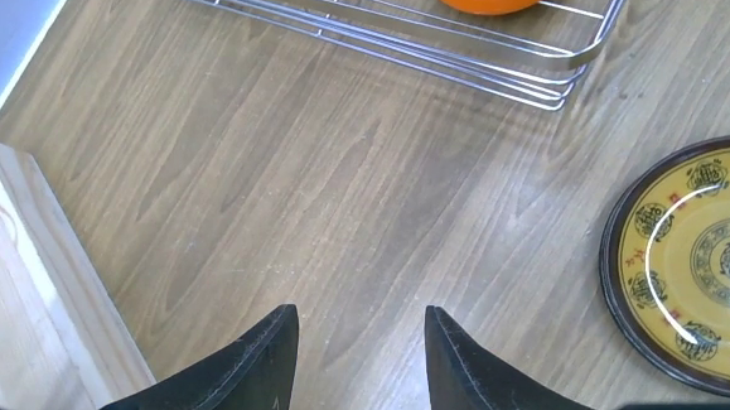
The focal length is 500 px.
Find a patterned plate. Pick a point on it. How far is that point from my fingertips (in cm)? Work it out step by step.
Where the fingertips would meet: at (360, 317), depth ≈ 14.9 cm
Patterned plate: at (690, 255), depth ≈ 30.0 cm
Forward = object depth − fingertip depth = 30.0 − 14.9 = 15.1 cm
Right of the fingertips ≈ 19.5 cm
Down from the fingertips ≈ -1.8 cm
Distance = √(forward² + right² + down²) = √(15.1² + 19.5² + (-1.8)²) = 24.7 cm
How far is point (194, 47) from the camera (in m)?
0.453
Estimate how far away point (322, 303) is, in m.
0.375
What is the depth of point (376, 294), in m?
0.364
